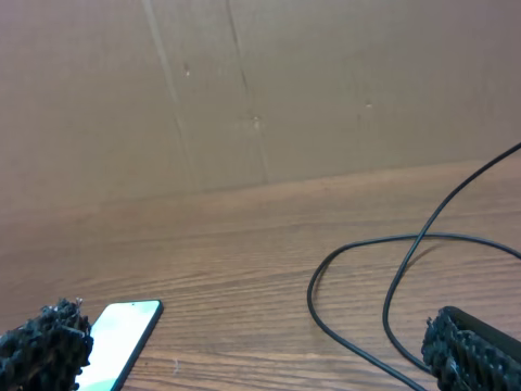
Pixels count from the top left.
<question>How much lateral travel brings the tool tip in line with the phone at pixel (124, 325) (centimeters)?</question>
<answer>15.5 cm to the left</answer>
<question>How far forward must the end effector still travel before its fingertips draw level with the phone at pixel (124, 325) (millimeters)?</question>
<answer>214 mm</answer>
